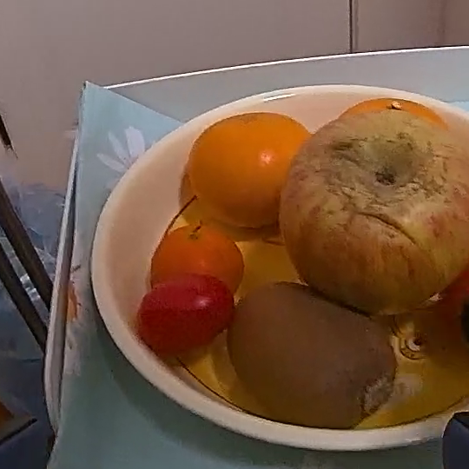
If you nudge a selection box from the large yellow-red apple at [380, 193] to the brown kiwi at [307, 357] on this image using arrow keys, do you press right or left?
Left.

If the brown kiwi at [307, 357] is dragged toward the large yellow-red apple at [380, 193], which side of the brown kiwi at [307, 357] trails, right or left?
Left.

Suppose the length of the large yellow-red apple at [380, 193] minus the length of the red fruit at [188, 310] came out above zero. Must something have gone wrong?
No.

